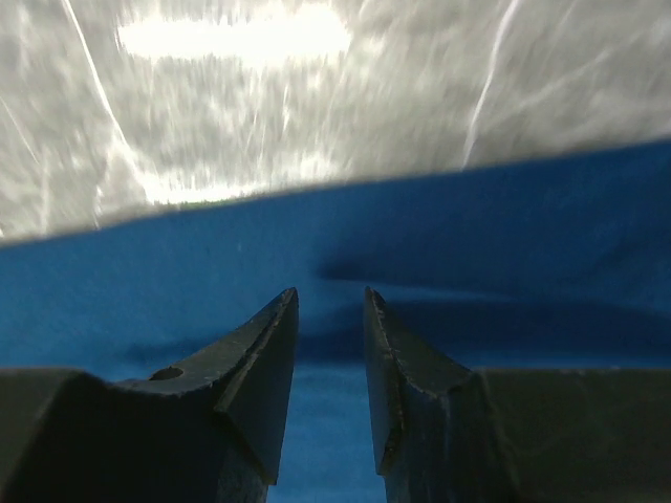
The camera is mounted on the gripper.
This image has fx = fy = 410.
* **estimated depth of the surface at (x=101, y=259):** 187 millimetres.
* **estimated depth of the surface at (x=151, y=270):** 185 millimetres.
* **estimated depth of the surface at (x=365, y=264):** 166 millimetres.
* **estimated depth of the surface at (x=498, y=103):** 130 millimetres.
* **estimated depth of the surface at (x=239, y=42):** 136 millimetres.
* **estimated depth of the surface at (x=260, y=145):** 151 millimetres.
